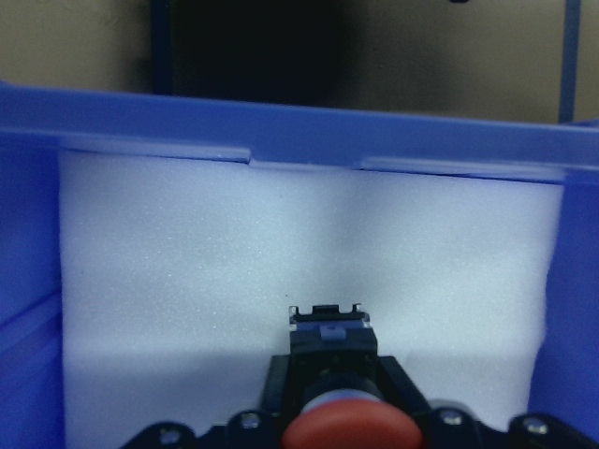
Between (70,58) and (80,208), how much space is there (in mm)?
84

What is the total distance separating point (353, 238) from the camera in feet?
0.76

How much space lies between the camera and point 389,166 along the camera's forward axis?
0.12m

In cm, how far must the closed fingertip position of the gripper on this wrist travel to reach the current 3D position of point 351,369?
1.9

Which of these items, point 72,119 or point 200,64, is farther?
point 200,64

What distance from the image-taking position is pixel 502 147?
0.395 ft

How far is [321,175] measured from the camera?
0.22m

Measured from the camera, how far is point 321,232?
0.751 feet

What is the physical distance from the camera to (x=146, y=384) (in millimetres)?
229

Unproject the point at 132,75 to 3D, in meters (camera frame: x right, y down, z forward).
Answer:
(-0.092, -0.081, 0.236)

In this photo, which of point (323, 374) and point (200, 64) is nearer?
point (323, 374)

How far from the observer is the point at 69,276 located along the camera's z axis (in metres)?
0.22

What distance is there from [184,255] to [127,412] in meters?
0.09

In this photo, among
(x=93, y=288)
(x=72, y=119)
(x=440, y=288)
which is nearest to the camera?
(x=72, y=119)

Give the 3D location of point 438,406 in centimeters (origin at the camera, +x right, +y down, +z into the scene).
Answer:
(3.6, 4.8, 11.4)

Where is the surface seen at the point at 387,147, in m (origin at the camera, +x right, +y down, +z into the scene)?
(0.023, -0.021, 0.117)

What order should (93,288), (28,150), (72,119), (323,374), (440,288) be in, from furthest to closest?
(440,288)
(93,288)
(28,150)
(323,374)
(72,119)

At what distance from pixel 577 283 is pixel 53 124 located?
245mm

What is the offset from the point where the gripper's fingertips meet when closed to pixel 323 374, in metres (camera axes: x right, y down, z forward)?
(-0.005, -0.009, -0.021)

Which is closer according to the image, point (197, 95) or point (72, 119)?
point (72, 119)

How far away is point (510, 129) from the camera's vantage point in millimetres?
120

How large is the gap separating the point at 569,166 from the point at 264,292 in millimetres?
153

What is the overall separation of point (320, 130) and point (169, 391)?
179mm

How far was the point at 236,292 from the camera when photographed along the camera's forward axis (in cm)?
22.9

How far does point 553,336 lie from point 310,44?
8.29 inches

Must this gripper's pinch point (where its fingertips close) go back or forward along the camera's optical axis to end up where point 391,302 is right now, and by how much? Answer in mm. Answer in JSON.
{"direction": "forward", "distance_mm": 78}

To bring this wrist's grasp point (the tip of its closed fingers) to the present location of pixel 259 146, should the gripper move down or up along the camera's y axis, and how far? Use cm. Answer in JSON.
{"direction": "up", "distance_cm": 7.8}
